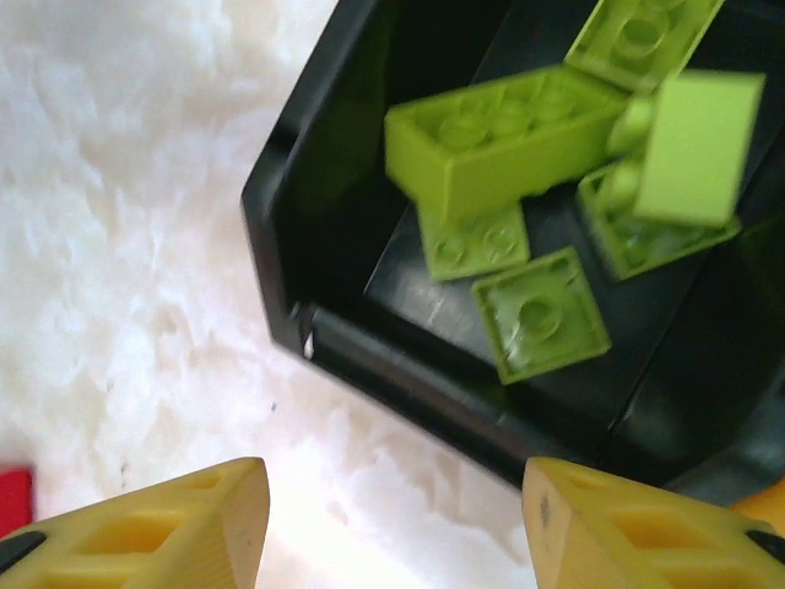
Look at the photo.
I'd like to know the width of the lime green lego at 537,307. -> about 32 millimetres
Give me the range from the camera to the black bin. -> about 126 millimetres
